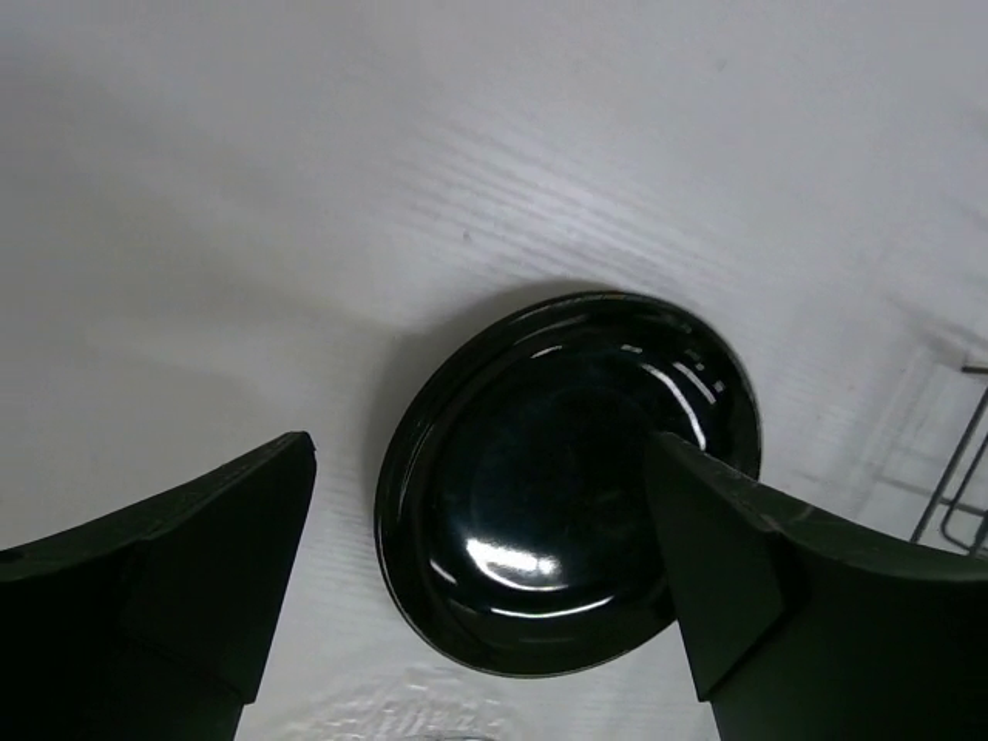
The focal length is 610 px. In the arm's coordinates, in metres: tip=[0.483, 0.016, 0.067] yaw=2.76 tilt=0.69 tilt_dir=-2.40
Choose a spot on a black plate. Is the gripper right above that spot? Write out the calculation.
Black plate: at (519, 556)
Spot straight below the gripper: (437, 400)
Error right in the image ≈ 0.032 m
Error up in the image ≈ -0.069 m
Image right, in the arm's axes = (cos(yaw), sin(yaw)) = (cos(2.76), sin(2.76)) = (-0.928, 0.372)
Image up, in the arm's axes = (-sin(yaw), cos(yaw)) = (-0.372, -0.928)
Move = error right * image right + error up * image up = 0.032 * (-0.928, 0.372) + (-0.069) * (-0.372, -0.928) = (-0.004, 0.076) m
Target = tip + move = (0.483, 0.016) + (-0.004, 0.076) = (0.479, 0.092) m
Length of the move = sqrt((-0.004)^2 + 0.076^2) = 0.076 m
Lined up (within 0.02 m)? 0.076 >= 0.02, so no
